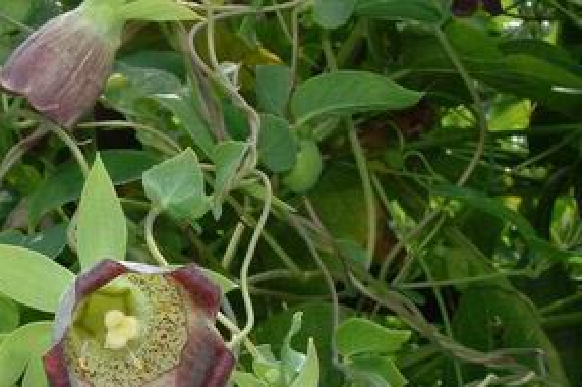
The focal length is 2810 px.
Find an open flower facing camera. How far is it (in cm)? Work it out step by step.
Pixel: (139, 345)
Opposite edges: (47, 375), (214, 320)
Apparent size = sqrt((214 - 47)^2 + (375 - 320)^2) = 176 px
True size: about 2.8 cm
Depth = focal length * true size / apparent size = 2810 * 2.8 / 176 = 44.7 cm
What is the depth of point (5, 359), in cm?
45.7
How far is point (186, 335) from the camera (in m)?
0.449
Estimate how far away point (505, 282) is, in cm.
68.0
